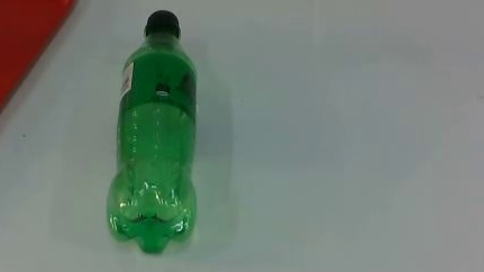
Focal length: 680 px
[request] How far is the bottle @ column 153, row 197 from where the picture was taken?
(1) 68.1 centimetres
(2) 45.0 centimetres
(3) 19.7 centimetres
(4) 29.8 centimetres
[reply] 2
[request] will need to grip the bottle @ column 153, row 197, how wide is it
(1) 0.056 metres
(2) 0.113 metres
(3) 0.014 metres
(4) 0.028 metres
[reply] 1
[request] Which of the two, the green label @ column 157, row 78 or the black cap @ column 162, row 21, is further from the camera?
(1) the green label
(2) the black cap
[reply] 2
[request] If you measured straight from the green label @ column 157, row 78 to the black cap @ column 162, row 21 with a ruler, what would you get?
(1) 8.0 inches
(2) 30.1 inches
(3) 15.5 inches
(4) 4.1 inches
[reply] 4
